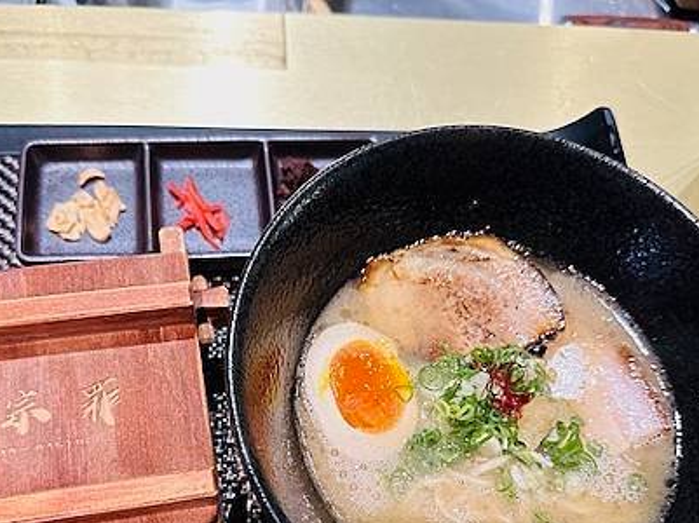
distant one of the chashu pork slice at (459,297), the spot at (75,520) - the chashu pork slice at (459,297)
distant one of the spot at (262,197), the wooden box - the spot at (262,197)
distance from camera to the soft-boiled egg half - 0.533 m
